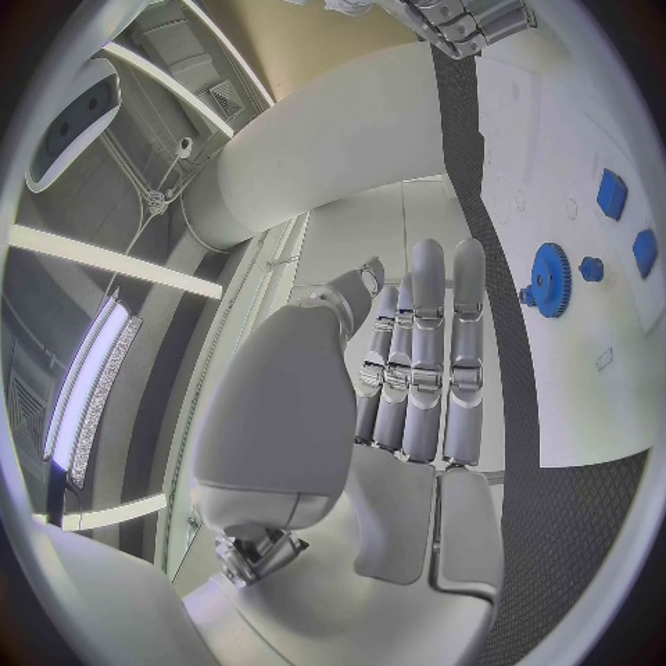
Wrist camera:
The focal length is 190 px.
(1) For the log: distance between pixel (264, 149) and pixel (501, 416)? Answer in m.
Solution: Looks like 1.796 m.
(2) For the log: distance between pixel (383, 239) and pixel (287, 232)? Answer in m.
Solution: Looks like 1.310 m.
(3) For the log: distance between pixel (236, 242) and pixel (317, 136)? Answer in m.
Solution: Looks like 1.236 m.
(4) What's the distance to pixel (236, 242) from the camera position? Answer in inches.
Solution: 65.5 in, roughly.
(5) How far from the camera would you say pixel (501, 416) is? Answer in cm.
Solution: It's roughly 67.7 cm from the lens.
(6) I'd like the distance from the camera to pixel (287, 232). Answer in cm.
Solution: Roughly 215.8 cm from the viewpoint.
